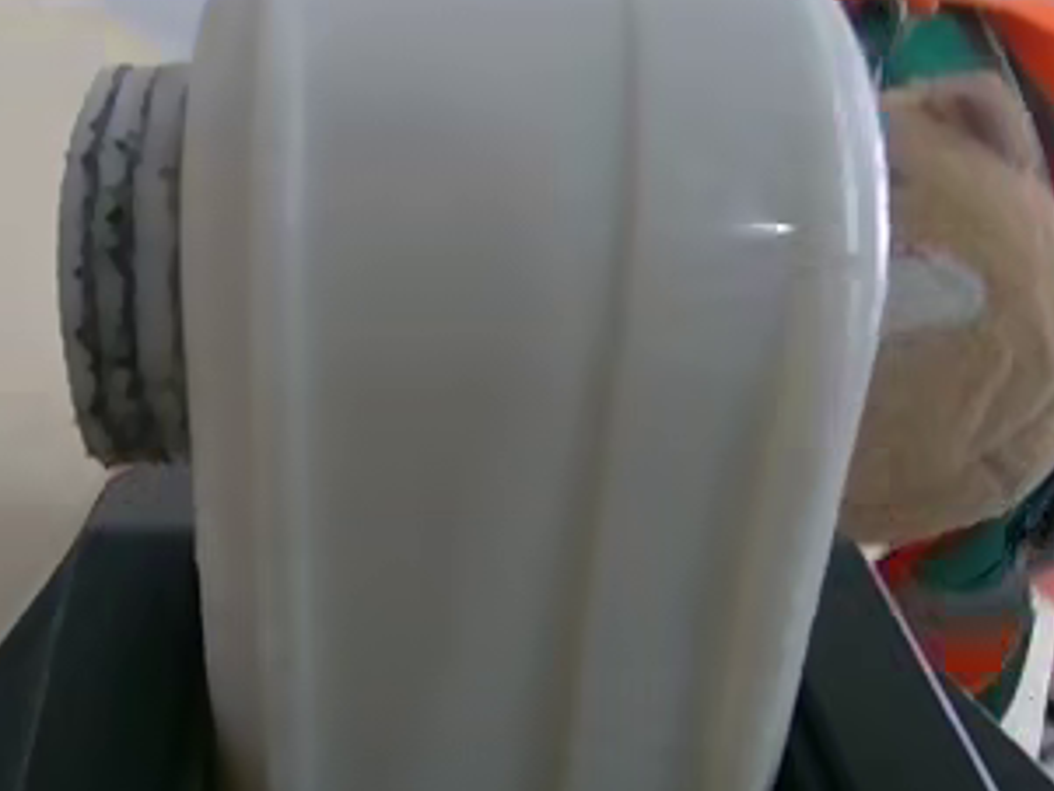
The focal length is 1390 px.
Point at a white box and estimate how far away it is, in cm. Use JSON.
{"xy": [505, 432], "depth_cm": 5.7}
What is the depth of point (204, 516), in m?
0.060
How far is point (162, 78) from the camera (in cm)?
7.0
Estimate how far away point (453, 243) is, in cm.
5.7
